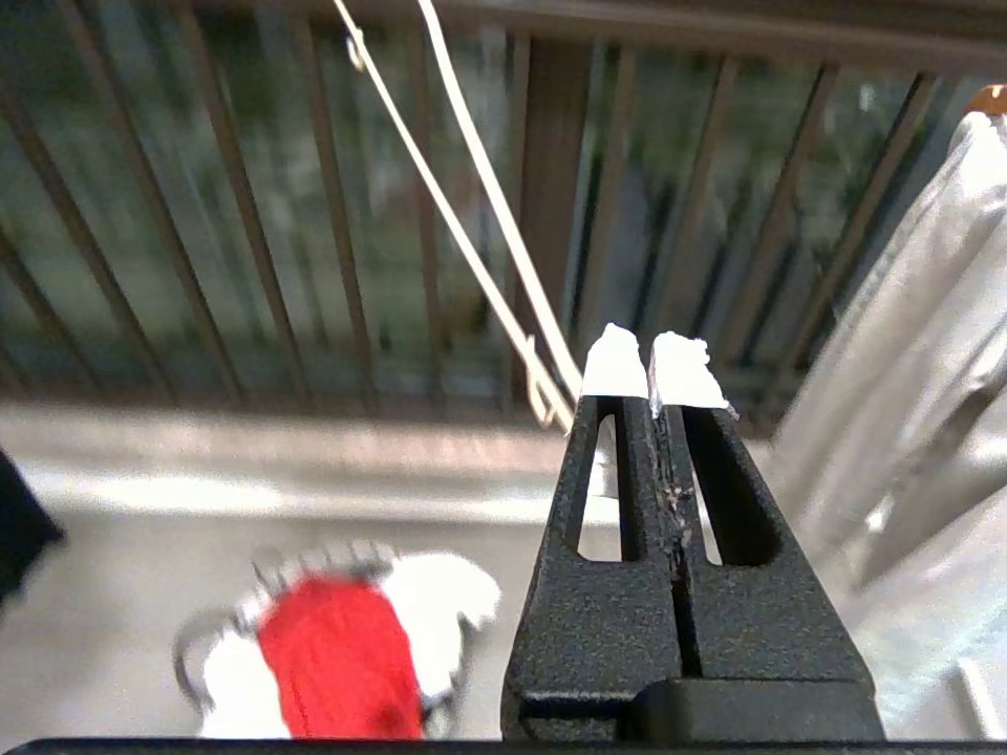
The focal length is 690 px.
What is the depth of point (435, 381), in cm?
136.1
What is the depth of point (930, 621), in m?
0.46
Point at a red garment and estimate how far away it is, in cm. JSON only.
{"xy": [334, 635], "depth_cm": 103.9}
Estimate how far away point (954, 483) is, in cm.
48.3
